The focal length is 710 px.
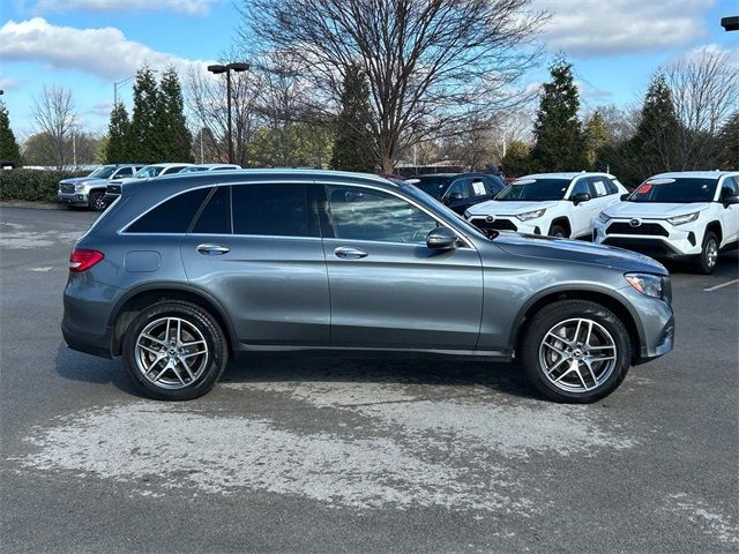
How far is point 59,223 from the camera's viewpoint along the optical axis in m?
23.3

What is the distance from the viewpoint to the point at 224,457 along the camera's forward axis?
14.5 ft

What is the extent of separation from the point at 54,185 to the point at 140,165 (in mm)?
4712

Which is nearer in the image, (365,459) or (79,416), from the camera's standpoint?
(365,459)

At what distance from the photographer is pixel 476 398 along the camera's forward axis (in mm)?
5527

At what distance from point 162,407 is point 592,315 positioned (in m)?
3.30

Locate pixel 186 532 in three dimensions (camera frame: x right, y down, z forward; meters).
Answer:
(-0.91, 1.26, 3.52)

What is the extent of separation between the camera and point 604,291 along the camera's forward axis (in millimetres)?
5285

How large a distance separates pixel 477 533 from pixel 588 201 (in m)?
12.3

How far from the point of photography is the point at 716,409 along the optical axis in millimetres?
5262

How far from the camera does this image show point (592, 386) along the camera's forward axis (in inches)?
211

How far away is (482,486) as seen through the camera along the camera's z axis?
13.1 feet

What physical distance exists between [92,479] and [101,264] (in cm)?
187

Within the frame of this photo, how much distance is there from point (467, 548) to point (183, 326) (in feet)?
9.68

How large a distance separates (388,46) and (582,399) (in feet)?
56.4

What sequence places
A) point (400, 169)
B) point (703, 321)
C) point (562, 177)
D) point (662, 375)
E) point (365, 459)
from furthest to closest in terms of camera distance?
point (400, 169) > point (562, 177) > point (703, 321) > point (662, 375) > point (365, 459)

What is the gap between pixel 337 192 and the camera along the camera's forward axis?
217 inches

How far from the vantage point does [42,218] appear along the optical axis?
25250 mm

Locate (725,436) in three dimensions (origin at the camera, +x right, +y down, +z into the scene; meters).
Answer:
(2.36, 1.06, 4.71)

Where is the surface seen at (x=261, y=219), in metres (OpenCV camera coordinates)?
(-0.84, -0.44, 5.51)

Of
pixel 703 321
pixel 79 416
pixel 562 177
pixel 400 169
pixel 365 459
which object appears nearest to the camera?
pixel 365 459

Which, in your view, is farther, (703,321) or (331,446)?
(703,321)

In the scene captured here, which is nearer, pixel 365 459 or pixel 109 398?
pixel 365 459
